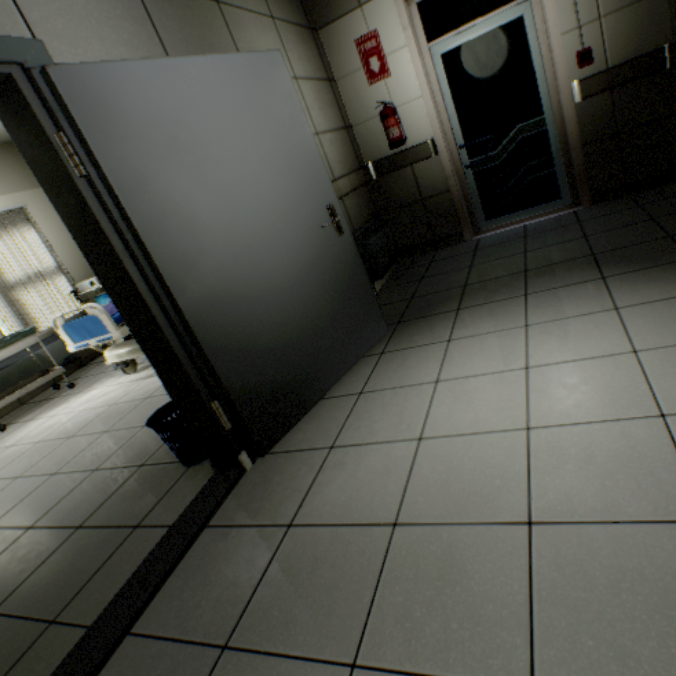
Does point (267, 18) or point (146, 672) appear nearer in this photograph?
point (146, 672)

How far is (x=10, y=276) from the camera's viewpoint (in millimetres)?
6322

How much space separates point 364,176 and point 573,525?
163 inches

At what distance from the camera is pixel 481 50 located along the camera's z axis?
424cm

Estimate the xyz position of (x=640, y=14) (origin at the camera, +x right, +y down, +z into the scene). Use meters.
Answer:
(2.62, -2.80, 3.57)

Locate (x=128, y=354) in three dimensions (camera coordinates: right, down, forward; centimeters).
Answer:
(-226, 17, 496)

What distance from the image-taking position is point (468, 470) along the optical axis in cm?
181

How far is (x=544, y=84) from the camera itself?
417 cm

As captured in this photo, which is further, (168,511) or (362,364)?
(362,364)

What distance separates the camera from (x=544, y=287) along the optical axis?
308 cm

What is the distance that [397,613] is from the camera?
1.40 m

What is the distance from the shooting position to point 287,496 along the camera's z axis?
7.04 feet

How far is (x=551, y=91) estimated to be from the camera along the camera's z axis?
13.6ft

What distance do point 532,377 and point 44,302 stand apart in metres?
6.89

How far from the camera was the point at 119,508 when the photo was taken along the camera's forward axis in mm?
2687

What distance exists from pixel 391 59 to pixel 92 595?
16.2ft

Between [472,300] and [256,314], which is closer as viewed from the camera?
[256,314]

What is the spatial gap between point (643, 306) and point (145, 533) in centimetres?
294

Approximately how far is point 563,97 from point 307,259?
3.20 m

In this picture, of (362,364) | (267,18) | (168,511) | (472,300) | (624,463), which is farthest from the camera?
(267,18)

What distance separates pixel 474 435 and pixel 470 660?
94 cm

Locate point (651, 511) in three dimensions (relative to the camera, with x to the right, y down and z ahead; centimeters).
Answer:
(98, 54, 133)

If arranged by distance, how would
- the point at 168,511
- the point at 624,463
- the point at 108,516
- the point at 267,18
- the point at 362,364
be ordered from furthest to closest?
the point at 267,18 → the point at 362,364 → the point at 108,516 → the point at 168,511 → the point at 624,463
